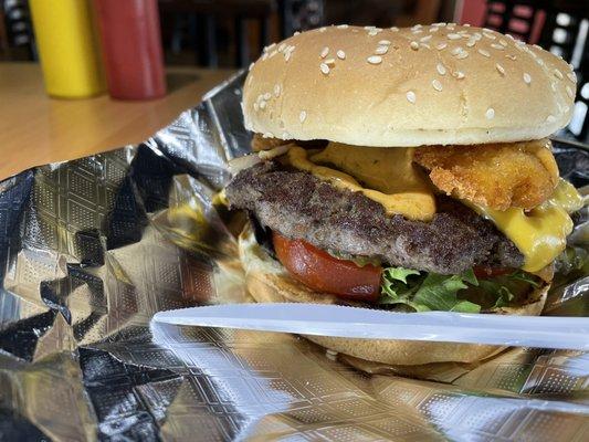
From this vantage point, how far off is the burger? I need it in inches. 11.3 inches.
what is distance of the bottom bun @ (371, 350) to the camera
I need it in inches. 11.2 inches.
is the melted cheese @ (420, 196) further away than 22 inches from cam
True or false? False.
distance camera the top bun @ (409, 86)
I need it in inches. 10.6 inches.
